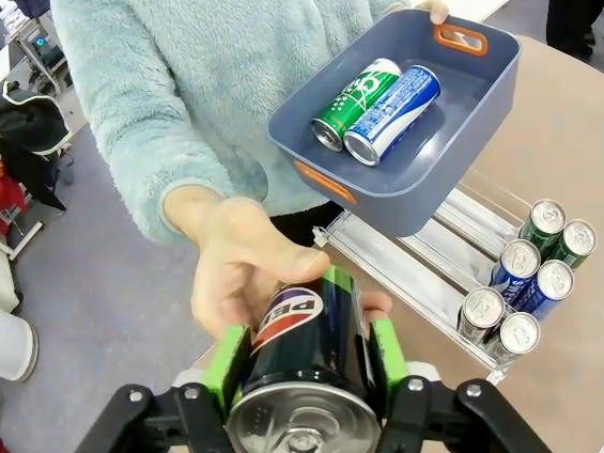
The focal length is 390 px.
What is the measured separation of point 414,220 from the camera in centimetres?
36.5

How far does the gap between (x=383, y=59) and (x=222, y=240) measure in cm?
34.8

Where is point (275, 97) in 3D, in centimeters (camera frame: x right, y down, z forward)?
(-3.5, -16.8, 48.4)

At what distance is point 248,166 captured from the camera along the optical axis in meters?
0.556

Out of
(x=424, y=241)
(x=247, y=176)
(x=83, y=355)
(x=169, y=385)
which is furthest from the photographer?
(x=83, y=355)

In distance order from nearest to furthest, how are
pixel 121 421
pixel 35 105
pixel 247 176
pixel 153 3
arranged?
1. pixel 121 421
2. pixel 153 3
3. pixel 247 176
4. pixel 35 105

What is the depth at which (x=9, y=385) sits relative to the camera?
1.723 meters

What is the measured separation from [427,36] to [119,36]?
0.397 metres

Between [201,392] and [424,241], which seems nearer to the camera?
[201,392]

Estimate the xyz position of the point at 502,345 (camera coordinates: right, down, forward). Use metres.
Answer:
(0.237, 0.142, 0.398)

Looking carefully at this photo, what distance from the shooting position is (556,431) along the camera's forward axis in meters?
0.414

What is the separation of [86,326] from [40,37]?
12.630 ft

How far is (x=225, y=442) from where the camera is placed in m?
0.082

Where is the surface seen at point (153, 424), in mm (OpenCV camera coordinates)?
(-43, 57, 94)

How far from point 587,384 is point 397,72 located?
1.741ft

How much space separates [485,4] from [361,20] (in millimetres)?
683

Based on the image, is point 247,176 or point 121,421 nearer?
point 121,421

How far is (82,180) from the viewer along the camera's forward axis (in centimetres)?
238.2

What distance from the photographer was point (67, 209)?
7.480 ft

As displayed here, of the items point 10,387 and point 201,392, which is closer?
point 201,392

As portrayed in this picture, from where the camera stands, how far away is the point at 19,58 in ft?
11.512

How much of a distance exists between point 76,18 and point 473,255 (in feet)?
2.141

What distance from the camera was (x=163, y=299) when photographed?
1752 mm
